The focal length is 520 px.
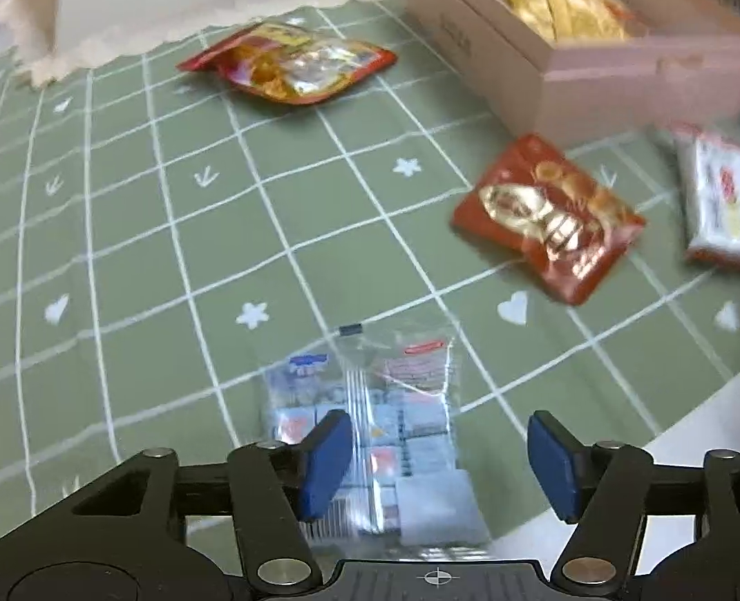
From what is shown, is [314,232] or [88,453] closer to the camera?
[88,453]

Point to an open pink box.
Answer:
(580, 34)

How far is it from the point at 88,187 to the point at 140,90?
0.100 metres

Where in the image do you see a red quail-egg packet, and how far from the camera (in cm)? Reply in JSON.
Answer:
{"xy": [548, 217], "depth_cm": 21.7}

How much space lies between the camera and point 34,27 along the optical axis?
45.0cm

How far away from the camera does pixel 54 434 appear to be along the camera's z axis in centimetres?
18.4

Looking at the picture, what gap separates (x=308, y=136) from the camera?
0.913 ft

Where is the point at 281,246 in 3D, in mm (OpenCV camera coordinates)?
(-41, -25, 234)

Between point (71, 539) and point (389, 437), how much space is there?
0.406ft

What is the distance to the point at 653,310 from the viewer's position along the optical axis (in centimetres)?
20.4

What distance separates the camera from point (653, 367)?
7.44 inches

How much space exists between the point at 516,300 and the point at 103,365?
18.1 centimetres

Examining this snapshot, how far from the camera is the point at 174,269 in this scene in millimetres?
231

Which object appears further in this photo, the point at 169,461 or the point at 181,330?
the point at 181,330

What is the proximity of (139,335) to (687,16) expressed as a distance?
0.428 m

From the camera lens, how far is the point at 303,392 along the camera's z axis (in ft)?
0.615

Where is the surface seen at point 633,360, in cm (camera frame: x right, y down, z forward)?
(10.8, 2.5, 19.2)

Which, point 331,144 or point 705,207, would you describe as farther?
point 331,144

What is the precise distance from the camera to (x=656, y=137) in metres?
0.272
